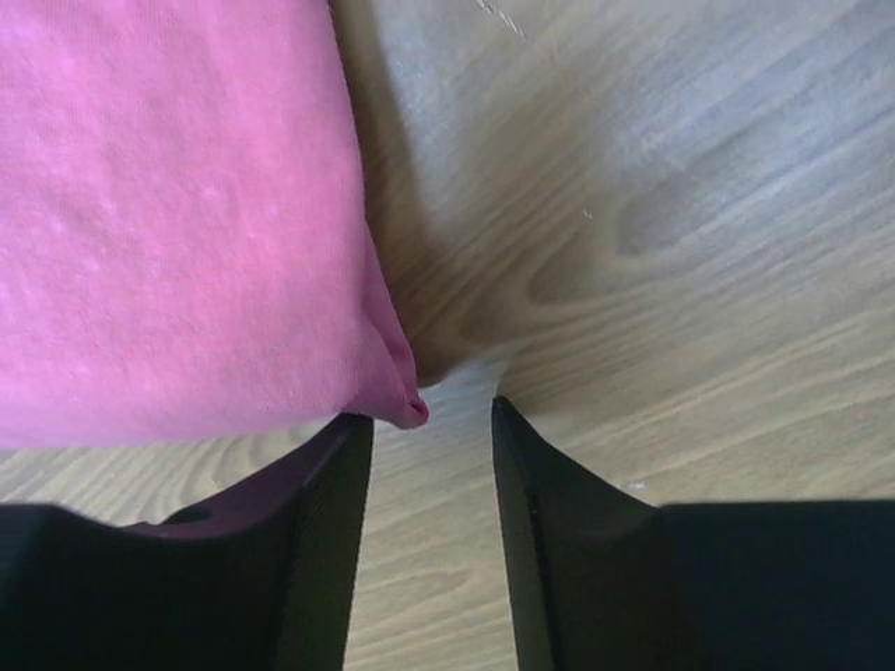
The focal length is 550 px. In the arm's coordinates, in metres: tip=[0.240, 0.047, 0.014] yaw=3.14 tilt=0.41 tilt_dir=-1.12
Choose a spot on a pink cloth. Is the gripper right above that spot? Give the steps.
Pink cloth: at (193, 292)
Where the gripper would land: (428, 410)
Gap right in the picture ≈ -0.053 m
Gap up in the picture ≈ 0.037 m
Picture right, in the arm's axes = (cos(yaw), sin(yaw)) = (cos(3.14), sin(3.14)) = (-1.000, 0.002)
Picture up, in the arm's axes = (-sin(yaw), cos(yaw)) = (-0.002, -1.000)
Move = gap right × picture right + gap up × picture up = -0.053 × (-1.000, 0.002) + 0.037 × (-0.002, -1.000) = (0.053, -0.037) m
Target = tip + move = (0.240, 0.047) + (0.053, -0.037) = (0.293, 0.010) m
Distance to move = √(0.053² + (-0.037)²) = 0.065 m
Lined up (within 0.02 m)? 0.065 ≥ 0.02, so no
